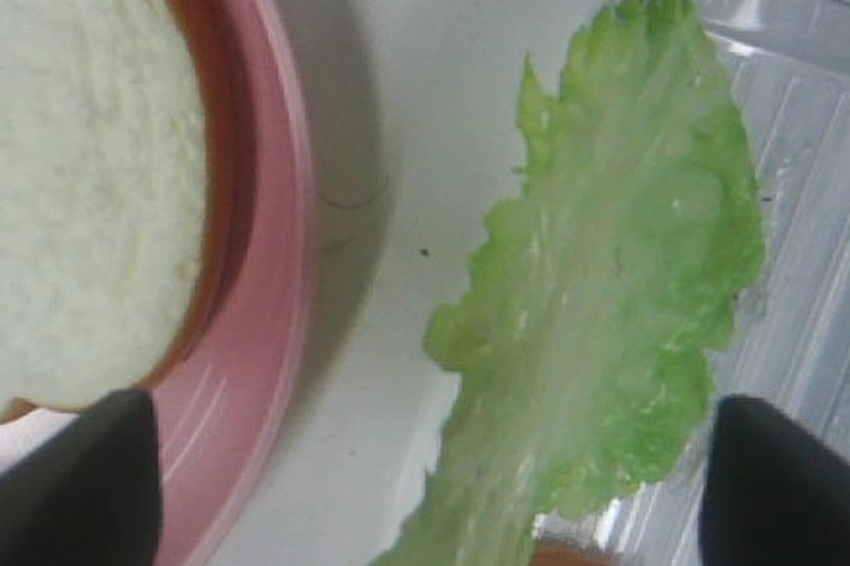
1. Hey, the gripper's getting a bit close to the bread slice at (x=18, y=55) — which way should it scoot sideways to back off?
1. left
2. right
2
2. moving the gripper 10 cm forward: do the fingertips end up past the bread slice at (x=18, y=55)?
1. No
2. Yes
2
